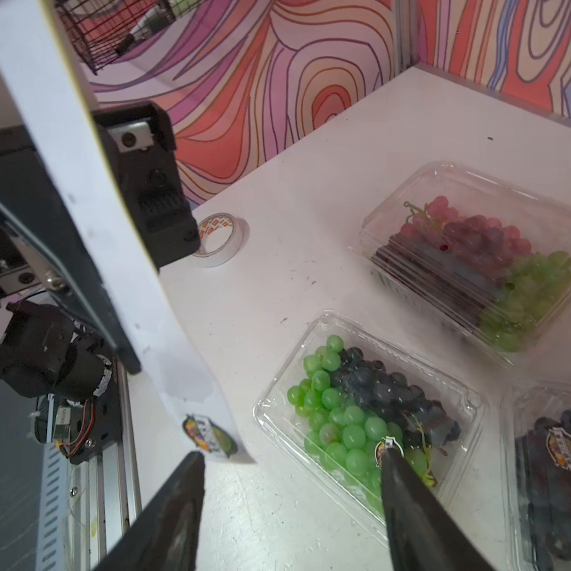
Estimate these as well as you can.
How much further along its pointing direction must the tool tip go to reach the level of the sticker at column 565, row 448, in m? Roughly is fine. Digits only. 0.09
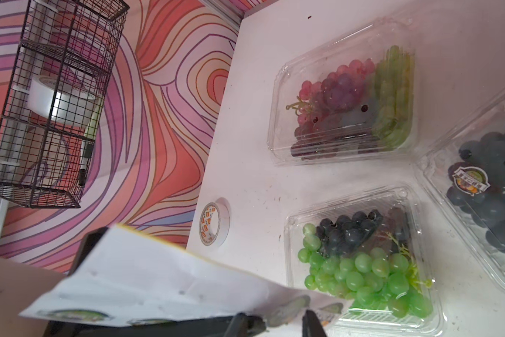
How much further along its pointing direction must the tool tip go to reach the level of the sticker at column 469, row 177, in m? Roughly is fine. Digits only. 0.12
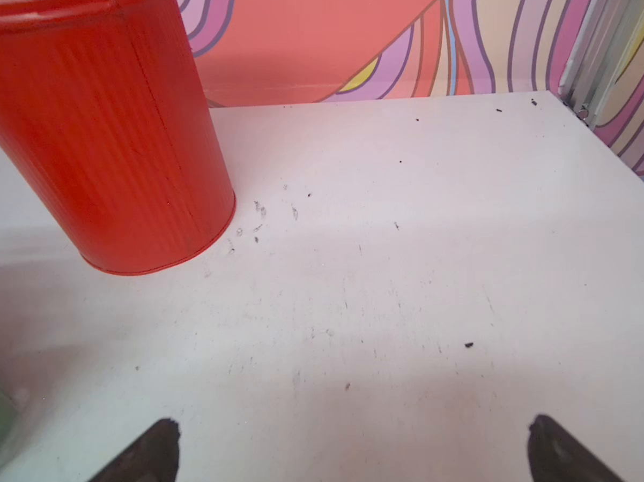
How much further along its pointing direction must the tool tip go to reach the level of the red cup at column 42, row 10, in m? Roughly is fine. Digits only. 0.10
